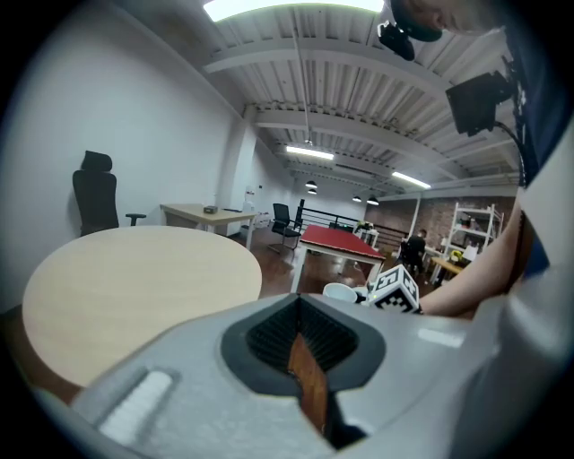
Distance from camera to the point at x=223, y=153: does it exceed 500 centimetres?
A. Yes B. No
B.
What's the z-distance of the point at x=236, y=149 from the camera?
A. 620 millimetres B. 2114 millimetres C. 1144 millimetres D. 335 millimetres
B.
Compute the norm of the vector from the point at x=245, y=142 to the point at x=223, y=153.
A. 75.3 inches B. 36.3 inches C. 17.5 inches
C.
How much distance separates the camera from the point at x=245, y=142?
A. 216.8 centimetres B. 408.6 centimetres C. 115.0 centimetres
A.
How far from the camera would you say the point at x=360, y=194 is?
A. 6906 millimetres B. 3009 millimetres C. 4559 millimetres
C.
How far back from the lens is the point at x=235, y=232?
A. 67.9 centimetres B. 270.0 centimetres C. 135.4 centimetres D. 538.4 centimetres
B.
